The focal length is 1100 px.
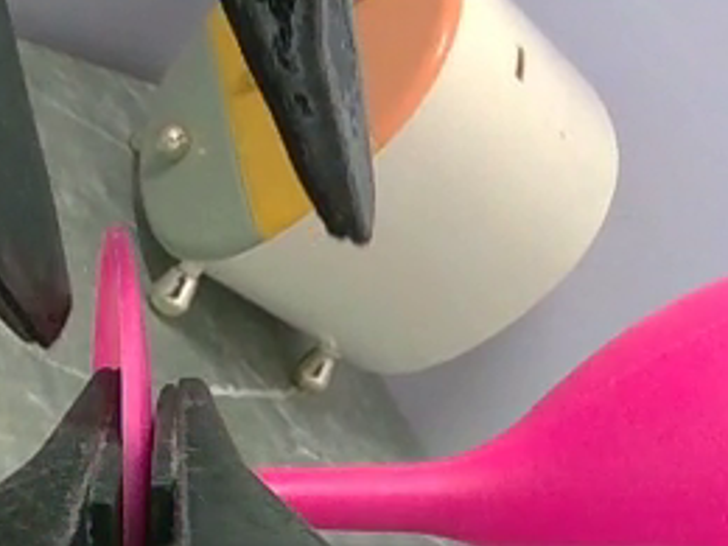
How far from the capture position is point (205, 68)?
0.682 metres

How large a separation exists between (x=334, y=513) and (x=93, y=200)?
0.538m

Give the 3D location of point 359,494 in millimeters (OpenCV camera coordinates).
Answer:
(-1, 31, 155)

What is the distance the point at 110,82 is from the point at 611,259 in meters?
0.369

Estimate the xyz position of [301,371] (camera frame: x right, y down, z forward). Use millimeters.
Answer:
(-42, 63, 714)

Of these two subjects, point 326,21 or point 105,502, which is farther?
point 326,21

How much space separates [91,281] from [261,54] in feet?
1.612

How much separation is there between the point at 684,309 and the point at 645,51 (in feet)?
2.061

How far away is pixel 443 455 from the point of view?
0.812 meters

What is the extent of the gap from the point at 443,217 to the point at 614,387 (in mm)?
435

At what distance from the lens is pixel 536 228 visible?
0.629 meters

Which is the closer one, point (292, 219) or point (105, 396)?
point (105, 396)

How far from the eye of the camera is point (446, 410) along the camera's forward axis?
81.4cm

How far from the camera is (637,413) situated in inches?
6.21

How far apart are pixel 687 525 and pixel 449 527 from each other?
31 millimetres

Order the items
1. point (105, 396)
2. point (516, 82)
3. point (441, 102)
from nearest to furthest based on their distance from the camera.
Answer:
1. point (105, 396)
2. point (441, 102)
3. point (516, 82)

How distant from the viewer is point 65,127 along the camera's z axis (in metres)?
0.691

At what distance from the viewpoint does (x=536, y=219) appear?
62.5cm

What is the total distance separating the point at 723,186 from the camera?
2.423 ft

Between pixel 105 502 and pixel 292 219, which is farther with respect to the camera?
pixel 292 219

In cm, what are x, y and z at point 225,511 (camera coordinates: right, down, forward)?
(-1.2, 2.1, 9.6)

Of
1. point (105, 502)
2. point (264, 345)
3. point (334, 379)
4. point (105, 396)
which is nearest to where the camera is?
point (105, 502)

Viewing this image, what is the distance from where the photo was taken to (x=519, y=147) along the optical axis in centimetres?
60.0
